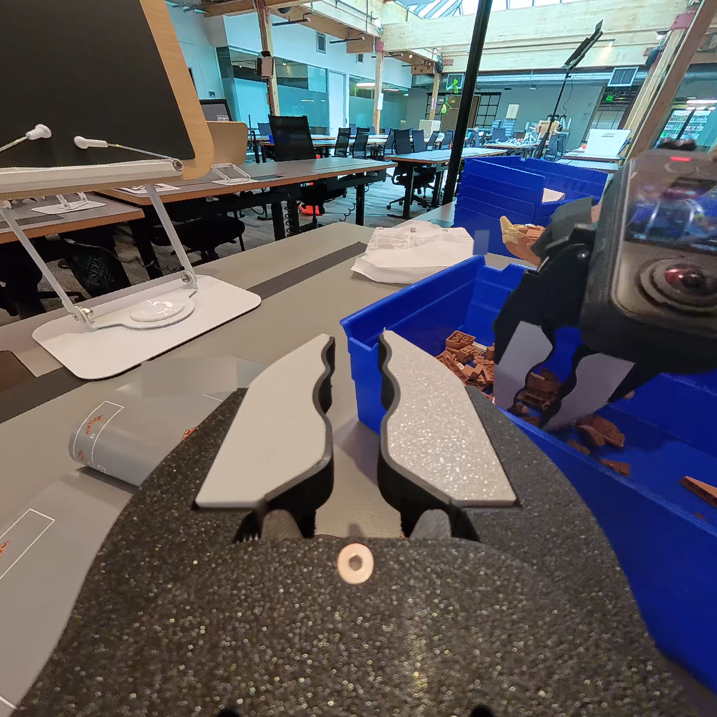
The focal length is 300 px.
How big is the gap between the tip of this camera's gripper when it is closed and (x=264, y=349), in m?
0.231

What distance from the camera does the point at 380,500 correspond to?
0.696 ft

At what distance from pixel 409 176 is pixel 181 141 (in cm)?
430.1

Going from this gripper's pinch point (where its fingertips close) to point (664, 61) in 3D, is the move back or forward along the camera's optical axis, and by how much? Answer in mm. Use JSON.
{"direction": "forward", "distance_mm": 4038}

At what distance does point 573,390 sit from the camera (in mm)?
211

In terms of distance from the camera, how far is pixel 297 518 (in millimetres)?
73

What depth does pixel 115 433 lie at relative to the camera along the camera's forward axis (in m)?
0.198

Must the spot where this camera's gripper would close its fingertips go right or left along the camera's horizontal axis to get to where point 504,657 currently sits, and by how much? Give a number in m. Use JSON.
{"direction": "right", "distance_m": 0.020}

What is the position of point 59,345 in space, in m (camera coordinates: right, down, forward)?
(-0.332, -0.014, 0.334)

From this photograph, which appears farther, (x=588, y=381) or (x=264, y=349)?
(x=264, y=349)

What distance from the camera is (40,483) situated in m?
0.213

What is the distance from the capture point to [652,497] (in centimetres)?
11.5

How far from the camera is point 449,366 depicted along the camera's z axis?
1.036ft

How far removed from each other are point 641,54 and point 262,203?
672.8cm

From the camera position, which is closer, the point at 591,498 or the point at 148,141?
the point at 591,498

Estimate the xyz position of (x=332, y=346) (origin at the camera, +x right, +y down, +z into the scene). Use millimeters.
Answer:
(-10, -5, 122)

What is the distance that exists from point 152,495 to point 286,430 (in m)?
0.031

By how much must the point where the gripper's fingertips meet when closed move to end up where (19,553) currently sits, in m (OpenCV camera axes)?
(-0.192, 0.120, 0.027)

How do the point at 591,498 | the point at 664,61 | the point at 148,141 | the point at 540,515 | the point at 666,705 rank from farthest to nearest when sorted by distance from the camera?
the point at 664,61
the point at 148,141
the point at 591,498
the point at 540,515
the point at 666,705

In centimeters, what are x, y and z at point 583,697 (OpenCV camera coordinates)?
(2.8, 4.2, 3.7)

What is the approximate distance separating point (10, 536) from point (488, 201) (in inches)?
39.00

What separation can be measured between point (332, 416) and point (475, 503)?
216mm

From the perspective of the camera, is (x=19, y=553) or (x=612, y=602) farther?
(x=19, y=553)

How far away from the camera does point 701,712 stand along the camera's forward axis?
5.43 inches

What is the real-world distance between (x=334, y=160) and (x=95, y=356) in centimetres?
321.0

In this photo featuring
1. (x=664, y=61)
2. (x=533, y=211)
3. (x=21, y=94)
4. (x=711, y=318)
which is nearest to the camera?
(x=711, y=318)

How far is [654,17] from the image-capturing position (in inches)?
170.33
